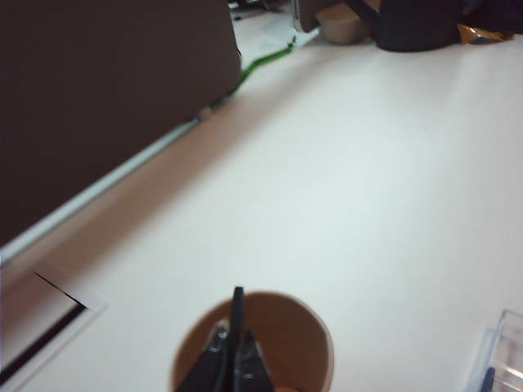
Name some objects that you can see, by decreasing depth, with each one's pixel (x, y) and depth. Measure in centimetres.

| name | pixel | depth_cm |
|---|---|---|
| green twisted cord | [269, 58] | 72.8 |
| beige bowl | [338, 24] | 70.6 |
| black mug | [399, 25] | 63.1 |
| yellow wrapper | [471, 35] | 61.5 |
| brown cup | [297, 346] | 19.9 |

